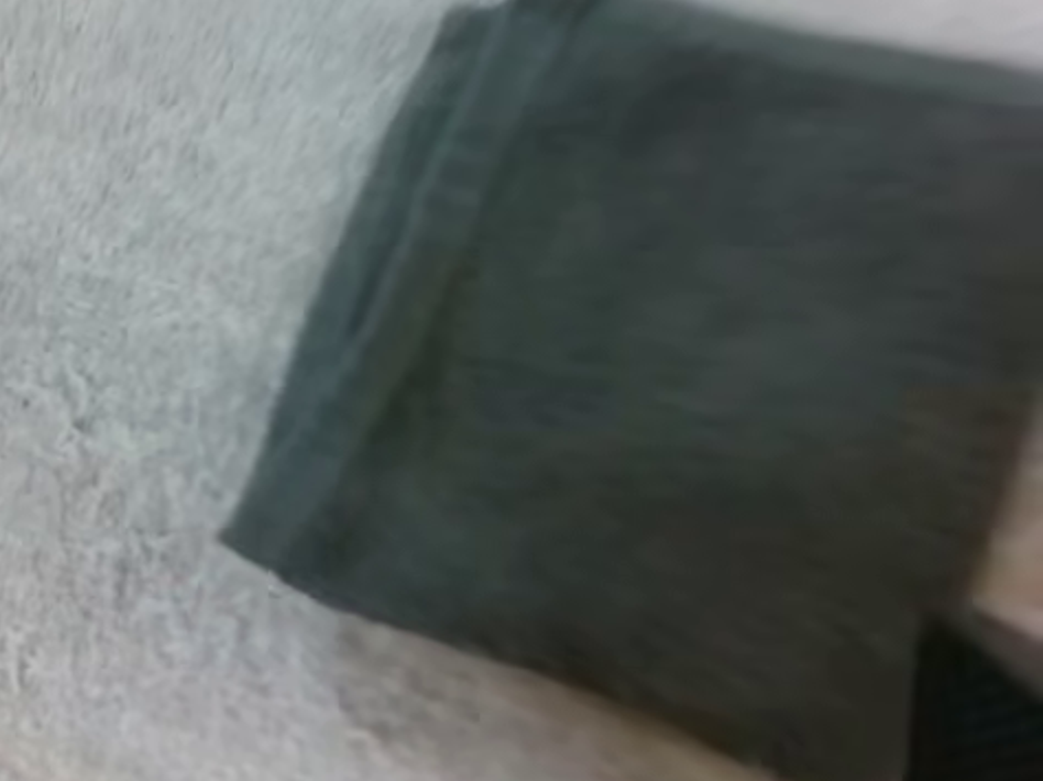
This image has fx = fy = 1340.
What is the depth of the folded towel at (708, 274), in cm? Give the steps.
Actual size: about 14.5 cm
Endpoints: (553, 676), (801, 34)
Size in the image = sqrt((801 - 553)^2 + (676 - 34)^2) = 688 px
Distance from the camera = focal length * actual size / size in the image = 1340 * 14.5 / 688 = 28.2 cm
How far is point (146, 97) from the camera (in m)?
0.33
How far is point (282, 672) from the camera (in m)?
0.30
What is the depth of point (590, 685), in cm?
27.9
